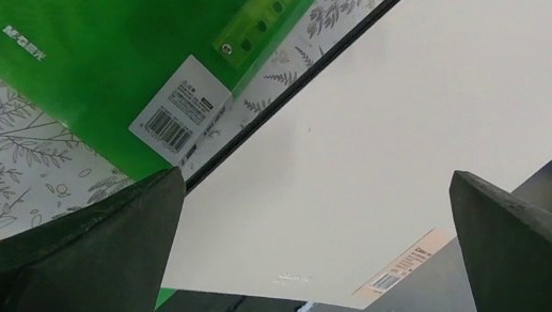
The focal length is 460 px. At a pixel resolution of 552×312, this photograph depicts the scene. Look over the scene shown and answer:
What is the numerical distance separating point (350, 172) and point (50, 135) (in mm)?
197

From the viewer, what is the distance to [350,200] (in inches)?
9.14

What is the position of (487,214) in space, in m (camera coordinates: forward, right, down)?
(0.112, 0.054, 0.015)

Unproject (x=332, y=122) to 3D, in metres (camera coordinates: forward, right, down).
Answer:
(0.180, 0.023, -0.013)

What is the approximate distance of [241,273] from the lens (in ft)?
0.80

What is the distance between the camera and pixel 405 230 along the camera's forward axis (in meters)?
0.29

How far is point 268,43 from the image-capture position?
0.38 m

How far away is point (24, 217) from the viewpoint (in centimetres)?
29.8

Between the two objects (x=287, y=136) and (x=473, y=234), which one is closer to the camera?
(x=473, y=234)

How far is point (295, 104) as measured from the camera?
165mm

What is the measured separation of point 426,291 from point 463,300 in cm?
9.5

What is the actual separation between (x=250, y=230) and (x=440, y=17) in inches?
4.87

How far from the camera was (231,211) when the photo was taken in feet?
0.65

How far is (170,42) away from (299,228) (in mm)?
178

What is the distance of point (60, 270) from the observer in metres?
0.09

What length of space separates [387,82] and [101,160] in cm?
21.9

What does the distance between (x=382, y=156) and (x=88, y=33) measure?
21.0cm

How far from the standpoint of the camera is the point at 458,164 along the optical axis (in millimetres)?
253

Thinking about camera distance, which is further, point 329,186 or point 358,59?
point 329,186

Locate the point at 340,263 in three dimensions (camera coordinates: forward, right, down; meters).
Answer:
(0.286, 0.040, 0.066)

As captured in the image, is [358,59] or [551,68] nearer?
[358,59]

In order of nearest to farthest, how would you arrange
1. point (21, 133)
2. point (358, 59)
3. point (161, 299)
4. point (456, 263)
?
point (358, 59) < point (21, 133) < point (161, 299) < point (456, 263)

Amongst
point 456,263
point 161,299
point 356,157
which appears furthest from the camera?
point 456,263
